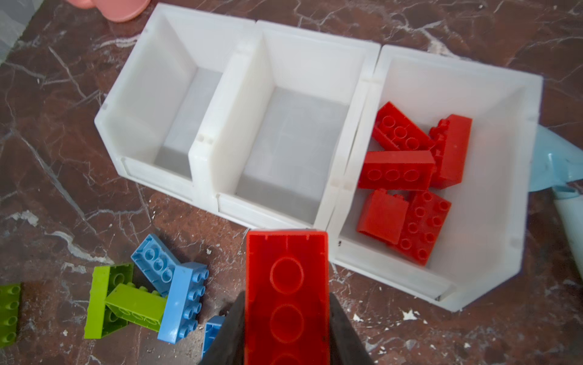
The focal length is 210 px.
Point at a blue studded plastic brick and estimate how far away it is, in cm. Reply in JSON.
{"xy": [187, 289], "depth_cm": 20.2}
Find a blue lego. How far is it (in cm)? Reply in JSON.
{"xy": [213, 323], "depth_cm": 19.9}
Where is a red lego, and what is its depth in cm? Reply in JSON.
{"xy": [286, 295], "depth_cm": 7.5}
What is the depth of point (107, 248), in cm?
25.6
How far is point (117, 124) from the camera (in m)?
0.21
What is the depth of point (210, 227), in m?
0.24
